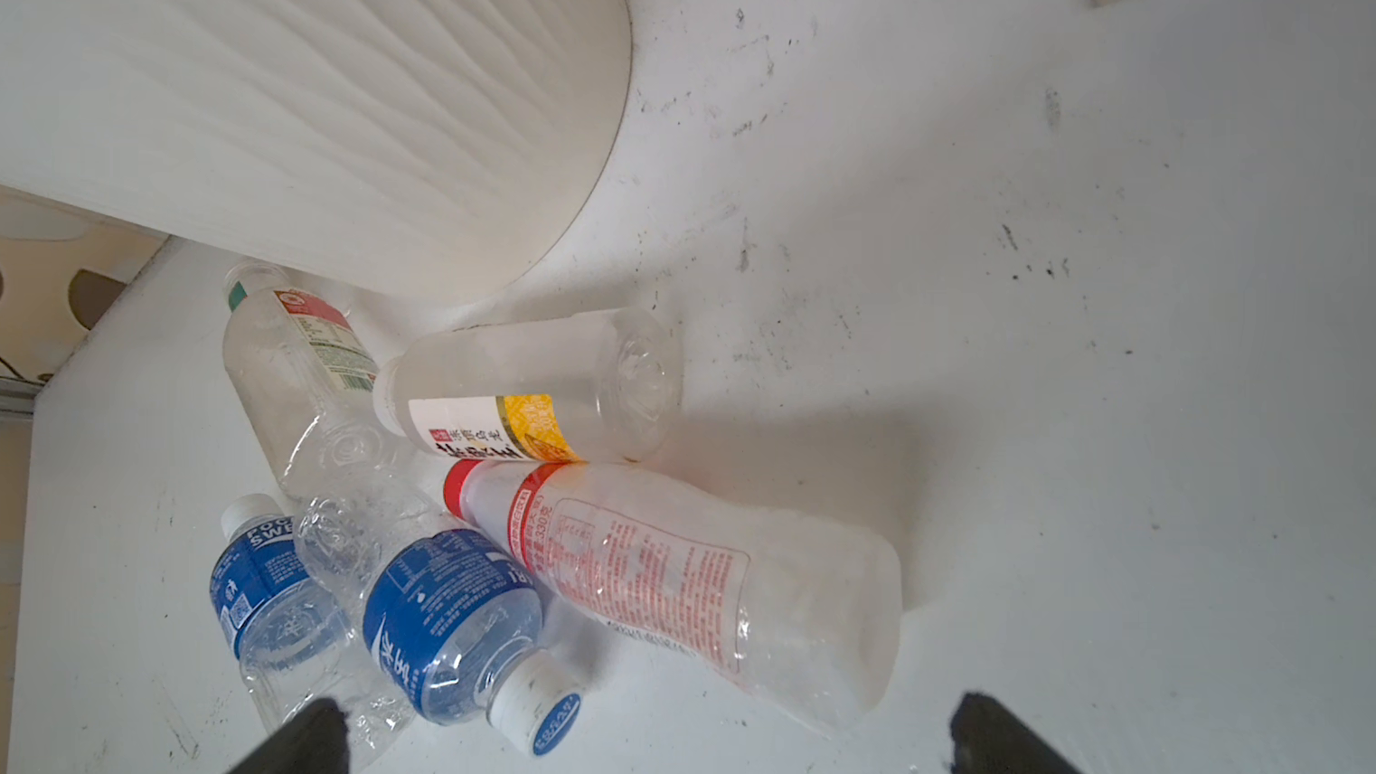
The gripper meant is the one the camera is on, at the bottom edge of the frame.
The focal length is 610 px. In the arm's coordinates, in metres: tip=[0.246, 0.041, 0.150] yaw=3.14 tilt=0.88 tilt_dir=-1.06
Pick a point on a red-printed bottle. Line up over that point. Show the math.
Red-printed bottle: pixel (771, 591)
Spot straight below the gripper: (798, 661)
Error right in the picture ≈ -0.005 m
Error up in the picture ≈ 0.016 m
Picture right, in the arm's axes = (cos(yaw), sin(yaw)) = (cos(3.14), sin(3.14)) = (-1.000, 0.002)
Picture up, in the arm's axes = (-sin(yaw), cos(yaw)) = (-0.002, -1.000)
Move = error right × picture right + error up × picture up = -0.005 × (-1.000, 0.002) + 0.016 × (-0.002, -1.000) = (0.005, -0.016) m
Goal = tip + move = (0.246, 0.041) + (0.005, -0.016) = (0.251, 0.025) m
Length of the move = √(0.005² + (-0.016)²) = 0.017 m
Lined up before the move (within 0.02 m)? 0.017 < 0.02, so yes
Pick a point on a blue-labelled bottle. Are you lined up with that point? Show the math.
Blue-labelled bottle: pixel (440, 599)
Spot straight below the gripper: (798, 661)
Error right in the picture ≈ -0.145 m
Error up in the picture ≈ 0.011 m
Picture right, in the arm's axes = (cos(yaw), sin(yaw)) = (cos(3.14), sin(3.14)) = (-1.000, 0.002)
Picture up, in the arm's axes = (-sin(yaw), cos(yaw)) = (-0.002, -1.000)
Move = error right × picture right + error up × picture up = -0.145 × (-1.000, 0.002) + 0.011 × (-0.002, -1.000) = (0.145, -0.011) m
Goal = tip + move = (0.246, 0.041) + (0.145, -0.011) = (0.391, 0.030) m
Length of the move = √(0.145² + (-0.011)²) = 0.145 m
Lined up (within 0.02 m)? 0.145 ≥ 0.02, so no
